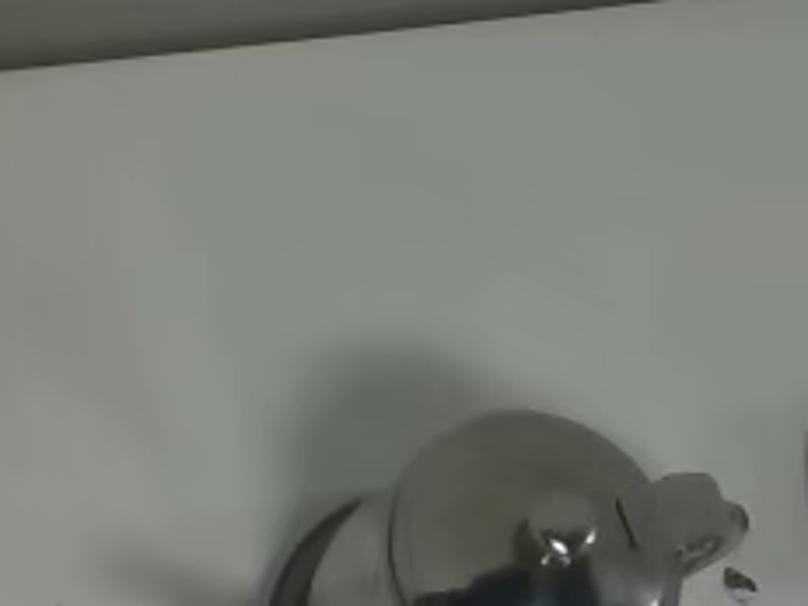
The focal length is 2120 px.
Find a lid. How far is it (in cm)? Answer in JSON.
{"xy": [536, 572], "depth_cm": 47.5}
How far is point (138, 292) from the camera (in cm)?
58.9
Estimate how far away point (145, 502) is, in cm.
56.1
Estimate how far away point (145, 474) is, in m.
0.565
